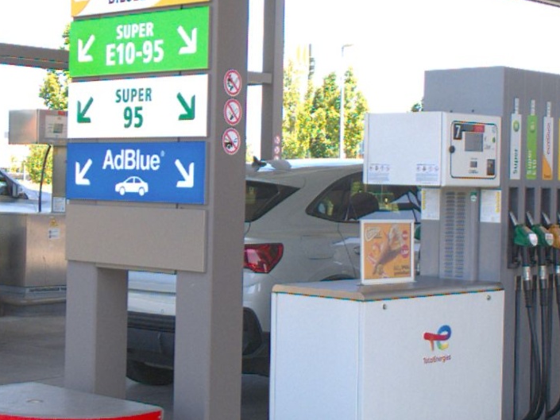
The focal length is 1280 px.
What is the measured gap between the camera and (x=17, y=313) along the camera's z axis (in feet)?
43.4

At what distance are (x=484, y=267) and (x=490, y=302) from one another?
338mm

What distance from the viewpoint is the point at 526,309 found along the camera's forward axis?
275 inches

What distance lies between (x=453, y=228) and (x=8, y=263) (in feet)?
24.1

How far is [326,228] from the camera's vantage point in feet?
26.8

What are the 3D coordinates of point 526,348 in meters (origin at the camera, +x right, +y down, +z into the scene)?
(1.33, 0.71, 7.01)

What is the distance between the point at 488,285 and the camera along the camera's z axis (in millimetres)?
6764

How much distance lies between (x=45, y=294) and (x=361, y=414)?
778cm

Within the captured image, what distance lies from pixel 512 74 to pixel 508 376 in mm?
1523

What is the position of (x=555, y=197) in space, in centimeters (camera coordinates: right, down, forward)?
(152, -7, 715)

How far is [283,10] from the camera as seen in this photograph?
50.8 ft

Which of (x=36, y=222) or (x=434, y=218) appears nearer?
(x=434, y=218)

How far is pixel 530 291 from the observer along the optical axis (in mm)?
6985

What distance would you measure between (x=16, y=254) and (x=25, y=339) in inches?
87.3

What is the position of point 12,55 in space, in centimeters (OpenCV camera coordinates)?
(-267, -147, 1266)

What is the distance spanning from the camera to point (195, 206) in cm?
509

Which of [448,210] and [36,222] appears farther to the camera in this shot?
[36,222]

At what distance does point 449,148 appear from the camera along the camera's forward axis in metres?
6.49

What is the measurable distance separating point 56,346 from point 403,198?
16.9ft

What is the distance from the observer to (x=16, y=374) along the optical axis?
31.2ft
